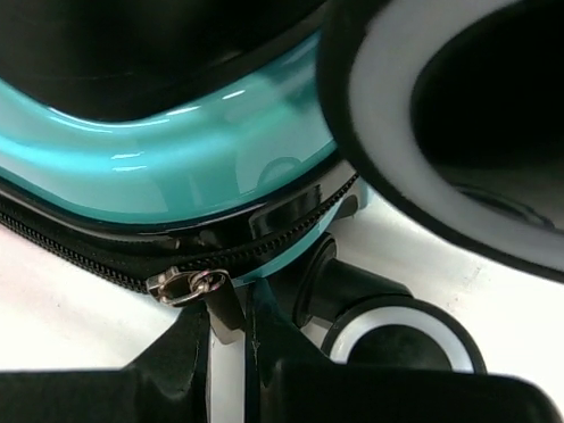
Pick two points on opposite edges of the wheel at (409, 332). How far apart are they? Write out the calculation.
Real size ≈ 4.6 cm
Edges: (331, 327), (471, 336)
Apparent size = √((471 - 331)² + (336 - 327)²) = 140 px
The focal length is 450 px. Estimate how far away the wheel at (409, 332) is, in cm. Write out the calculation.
Depth = focal length × real size / apparent size = 450 × 4.6 / 140 = 14.8 cm
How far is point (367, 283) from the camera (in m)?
0.173
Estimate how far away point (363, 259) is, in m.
0.210
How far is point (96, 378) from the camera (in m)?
0.035
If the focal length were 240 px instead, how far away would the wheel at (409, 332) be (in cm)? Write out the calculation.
Depth = focal length × real size / apparent size = 240 × 4.6 / 140 = 7.9 cm
